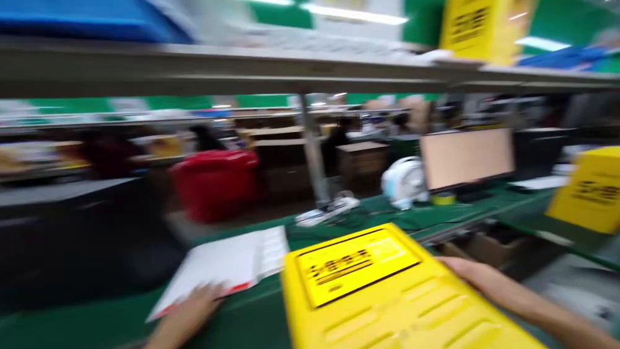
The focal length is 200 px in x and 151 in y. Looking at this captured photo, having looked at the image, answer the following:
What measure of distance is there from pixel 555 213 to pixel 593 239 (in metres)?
0.131

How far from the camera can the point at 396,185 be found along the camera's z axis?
2.470 feet

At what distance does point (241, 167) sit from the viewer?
2335mm

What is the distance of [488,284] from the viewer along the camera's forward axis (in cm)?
18.9

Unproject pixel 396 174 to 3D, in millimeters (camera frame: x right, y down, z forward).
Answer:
(345, -1, 746)

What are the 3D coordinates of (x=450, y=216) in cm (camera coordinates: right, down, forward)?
(55.2, 22.1, 66.3)

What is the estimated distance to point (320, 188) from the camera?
0.909 meters

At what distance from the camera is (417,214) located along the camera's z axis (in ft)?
2.366

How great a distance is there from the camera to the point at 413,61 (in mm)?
498

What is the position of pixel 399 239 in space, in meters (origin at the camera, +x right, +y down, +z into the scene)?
(0.166, 0.164, 0.335)

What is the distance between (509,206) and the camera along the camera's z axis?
625 millimetres

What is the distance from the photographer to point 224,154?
2.347 metres

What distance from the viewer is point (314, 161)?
0.846 meters

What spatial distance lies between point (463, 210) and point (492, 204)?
0.448ft
